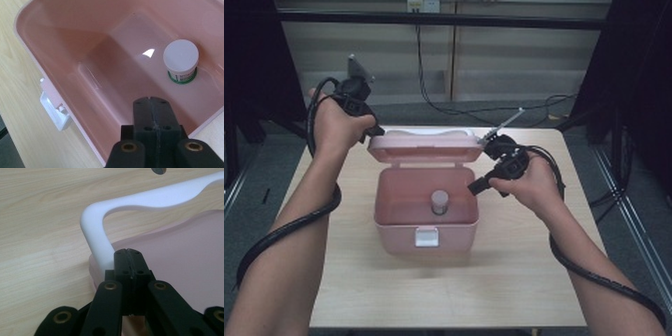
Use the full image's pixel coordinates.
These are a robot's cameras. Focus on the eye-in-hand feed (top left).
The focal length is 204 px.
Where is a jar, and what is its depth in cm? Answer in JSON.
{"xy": [181, 55], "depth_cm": 23.3}
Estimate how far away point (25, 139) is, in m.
0.34
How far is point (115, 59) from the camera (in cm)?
31.9
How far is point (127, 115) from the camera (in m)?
0.29
